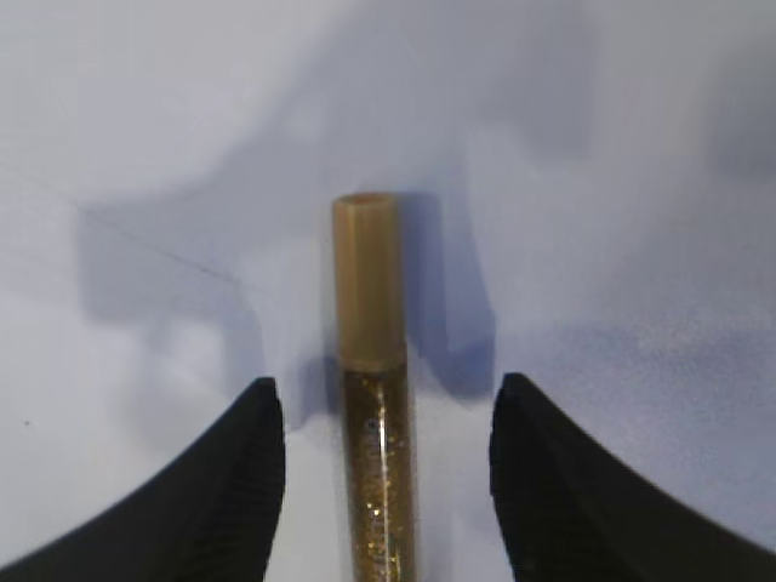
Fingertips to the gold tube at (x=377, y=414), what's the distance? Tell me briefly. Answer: From the fingertips, the distance to the gold tube at (x=377, y=414) comes to 5 mm.
